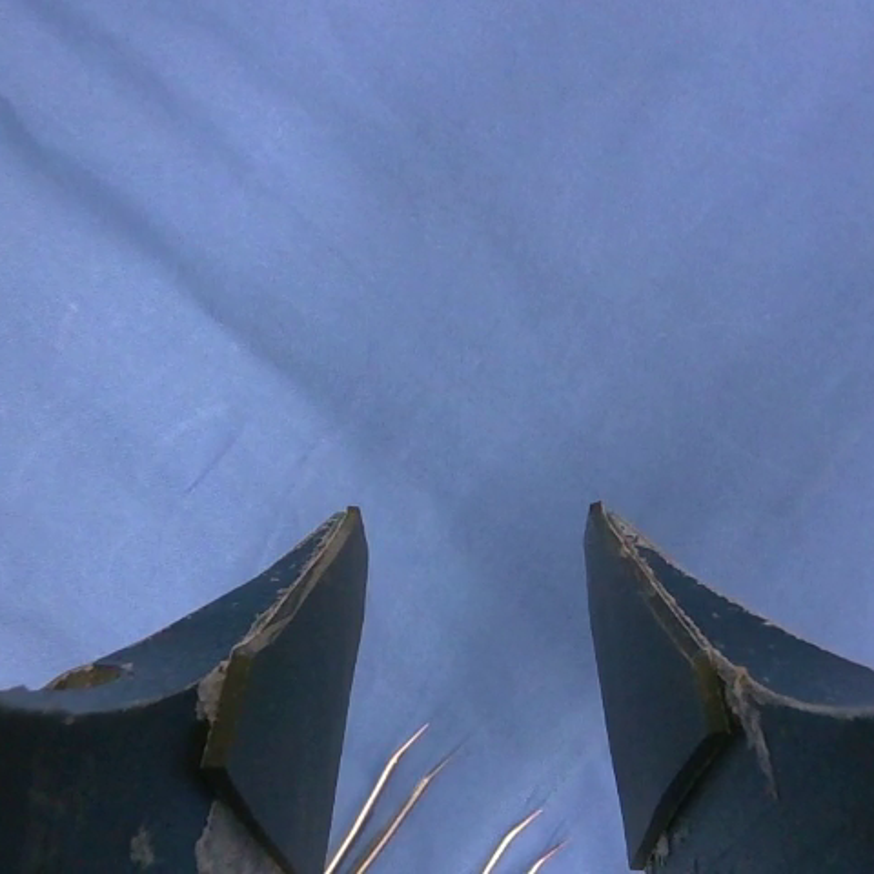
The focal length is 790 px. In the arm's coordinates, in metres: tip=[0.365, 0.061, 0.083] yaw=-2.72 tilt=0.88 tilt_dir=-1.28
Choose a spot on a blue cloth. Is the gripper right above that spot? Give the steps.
Blue cloth: pixel (778, 272)
Going straight down, the gripper lands at: (435, 496)
Error right in the image ≈ 0.100 m
Error up in the image ≈ 0.065 m
Image right, in the arm's axes = (cos(yaw), sin(yaw)) = (cos(-2.72), sin(-2.72)) = (-0.912, -0.409)
Image up, in the arm's axes = (-sin(yaw), cos(yaw)) = (0.409, -0.912)
Move = error right × image right + error up × image up = 0.100 × (-0.912, -0.409) + 0.065 × (0.409, -0.912) = (-0.065, -0.100) m
New position = tip + move = (0.365, 0.061) + (-0.065, -0.100) = (0.300, -0.039) m
Length of the move = √((-0.065)² + (-0.100)²) = 0.119 m
Lined up (within 0.02 m)? 0.119 ≥ 0.02, so no
